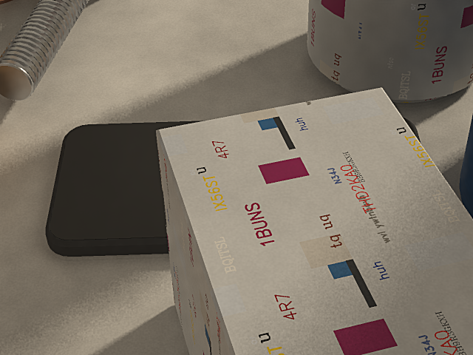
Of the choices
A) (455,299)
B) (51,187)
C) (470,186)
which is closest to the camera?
(455,299)

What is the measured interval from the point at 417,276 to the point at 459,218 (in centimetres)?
2.3

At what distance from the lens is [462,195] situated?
1.079 feet

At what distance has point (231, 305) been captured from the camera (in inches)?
7.68

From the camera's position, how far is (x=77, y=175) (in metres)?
0.33

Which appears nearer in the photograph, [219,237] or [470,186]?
[219,237]

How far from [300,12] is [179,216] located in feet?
0.76

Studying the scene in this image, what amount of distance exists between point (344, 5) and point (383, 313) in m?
0.19

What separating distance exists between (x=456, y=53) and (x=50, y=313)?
194mm

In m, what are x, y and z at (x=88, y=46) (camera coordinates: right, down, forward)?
(-0.072, -0.063, 0.415)

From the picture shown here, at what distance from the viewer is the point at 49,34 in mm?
385

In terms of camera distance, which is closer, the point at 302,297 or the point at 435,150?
the point at 302,297

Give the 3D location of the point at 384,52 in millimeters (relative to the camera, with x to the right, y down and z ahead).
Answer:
(61, -51, 354)

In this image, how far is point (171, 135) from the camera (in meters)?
0.24

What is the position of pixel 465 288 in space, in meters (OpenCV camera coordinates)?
(0.053, 0.025, 0.197)

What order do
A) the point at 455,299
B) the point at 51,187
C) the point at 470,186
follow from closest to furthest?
1. the point at 455,299
2. the point at 470,186
3. the point at 51,187

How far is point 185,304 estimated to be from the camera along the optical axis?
0.853ft

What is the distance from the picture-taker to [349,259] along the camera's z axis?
0.20 metres

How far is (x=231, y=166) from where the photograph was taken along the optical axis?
231mm

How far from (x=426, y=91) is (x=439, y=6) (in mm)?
41

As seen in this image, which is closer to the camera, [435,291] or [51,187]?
[435,291]

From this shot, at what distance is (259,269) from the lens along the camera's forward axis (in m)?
0.20

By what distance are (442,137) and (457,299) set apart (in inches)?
6.83
